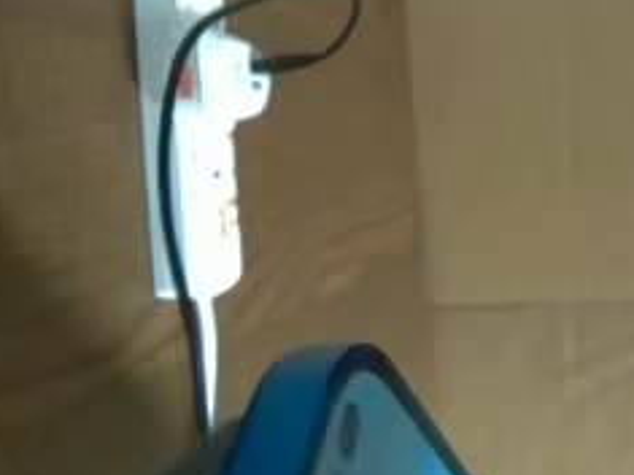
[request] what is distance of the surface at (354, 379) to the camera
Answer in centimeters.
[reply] 8.0 centimeters
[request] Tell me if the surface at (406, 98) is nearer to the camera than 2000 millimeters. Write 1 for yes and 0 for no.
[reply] 1
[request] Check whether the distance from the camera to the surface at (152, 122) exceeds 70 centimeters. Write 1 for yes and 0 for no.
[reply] 0
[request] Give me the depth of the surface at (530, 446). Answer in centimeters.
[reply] 93.7 centimeters
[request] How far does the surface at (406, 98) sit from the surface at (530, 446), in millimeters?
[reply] 396 millimeters
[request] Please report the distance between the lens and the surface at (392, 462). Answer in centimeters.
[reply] 8.7 centimeters
